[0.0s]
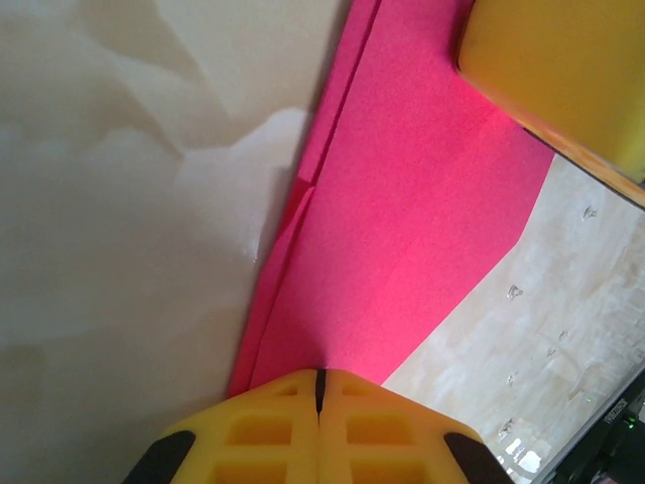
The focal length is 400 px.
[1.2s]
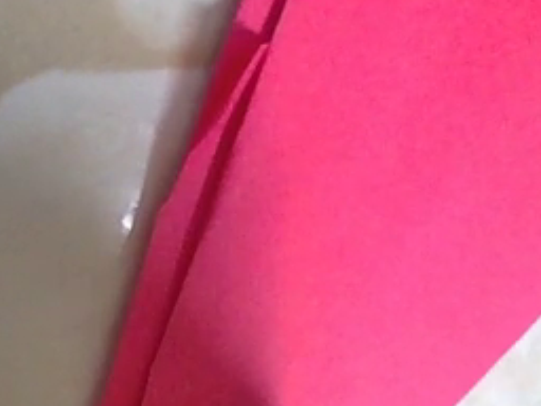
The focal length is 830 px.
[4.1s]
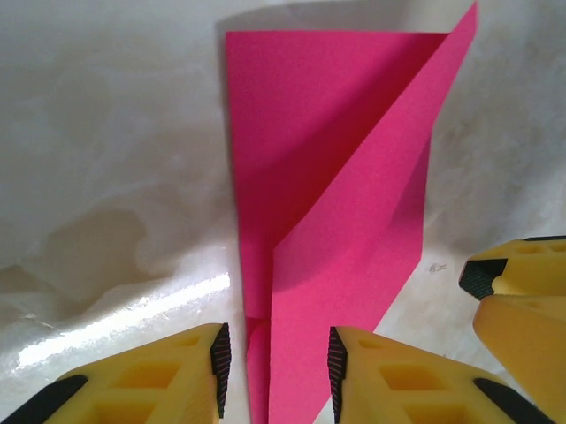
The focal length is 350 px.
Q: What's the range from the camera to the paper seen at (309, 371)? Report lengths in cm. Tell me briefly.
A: Somewhere near 14.8 cm.
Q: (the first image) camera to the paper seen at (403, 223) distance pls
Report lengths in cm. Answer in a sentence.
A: I'd say 9.3 cm.
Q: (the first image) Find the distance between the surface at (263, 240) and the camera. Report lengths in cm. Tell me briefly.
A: Close to 7.2 cm.
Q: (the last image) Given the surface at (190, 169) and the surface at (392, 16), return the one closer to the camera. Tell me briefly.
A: Should be the surface at (190, 169).
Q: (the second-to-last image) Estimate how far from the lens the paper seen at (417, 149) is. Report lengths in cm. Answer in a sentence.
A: That's 9.4 cm.
